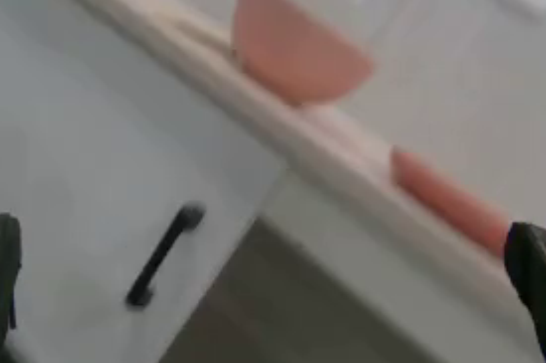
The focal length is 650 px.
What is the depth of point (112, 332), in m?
0.58
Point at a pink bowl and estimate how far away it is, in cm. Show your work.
Location: (298, 56)
Edge pixels: (235, 14), (348, 91)
Apparent span = sqrt((348 - 235)^2 + (91 - 14)^2) = 137 px
Actual span ≈ 12.3 cm
Distance = focal length * actual span / apparent span = 650 * 12.3 / 137 = 58.4 cm
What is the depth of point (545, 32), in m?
0.91
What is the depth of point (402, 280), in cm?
45.8
